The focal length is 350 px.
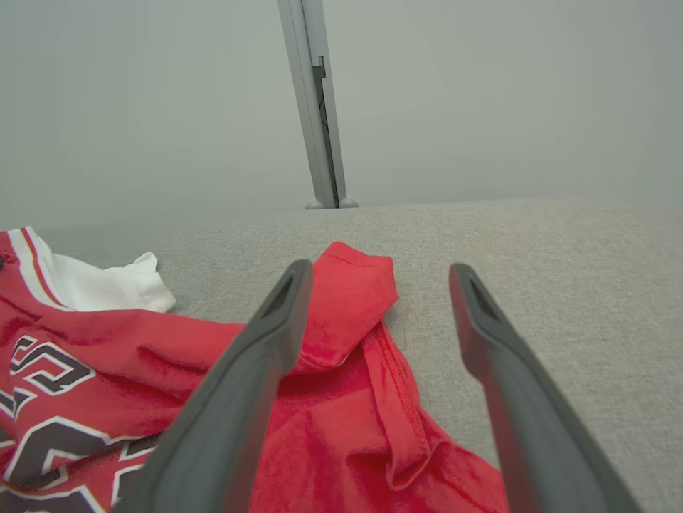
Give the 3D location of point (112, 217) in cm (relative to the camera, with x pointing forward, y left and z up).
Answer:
(79.7, 48.7, 8.3)

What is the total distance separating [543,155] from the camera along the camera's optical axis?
584mm

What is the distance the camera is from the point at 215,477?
56 mm

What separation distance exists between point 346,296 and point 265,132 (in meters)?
0.501

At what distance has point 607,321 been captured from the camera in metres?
0.203

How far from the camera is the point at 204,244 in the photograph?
0.360m

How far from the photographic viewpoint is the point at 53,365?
203 mm

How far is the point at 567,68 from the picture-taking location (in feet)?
1.651

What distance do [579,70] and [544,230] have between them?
38.7 centimetres

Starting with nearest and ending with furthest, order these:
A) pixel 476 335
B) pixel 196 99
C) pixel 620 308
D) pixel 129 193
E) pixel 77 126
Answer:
pixel 476 335
pixel 620 308
pixel 196 99
pixel 77 126
pixel 129 193

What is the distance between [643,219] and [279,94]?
55.4 centimetres

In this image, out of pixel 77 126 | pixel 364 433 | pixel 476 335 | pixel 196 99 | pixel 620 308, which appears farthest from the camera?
pixel 77 126

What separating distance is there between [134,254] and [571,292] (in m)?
0.387

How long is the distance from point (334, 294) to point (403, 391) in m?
0.083

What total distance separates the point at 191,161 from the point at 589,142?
73.2cm

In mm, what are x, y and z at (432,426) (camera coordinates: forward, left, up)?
(164, -44, -82)

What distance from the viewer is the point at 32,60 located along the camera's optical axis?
0.632 metres

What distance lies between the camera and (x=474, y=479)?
143 mm

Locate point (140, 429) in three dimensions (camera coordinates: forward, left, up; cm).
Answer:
(18.1, 9.9, -8.5)

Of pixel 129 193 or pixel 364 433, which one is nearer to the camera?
pixel 364 433

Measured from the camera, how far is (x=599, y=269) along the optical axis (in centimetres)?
24.7

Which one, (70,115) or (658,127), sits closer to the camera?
(658,127)

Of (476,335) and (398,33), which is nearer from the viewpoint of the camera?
(476,335)
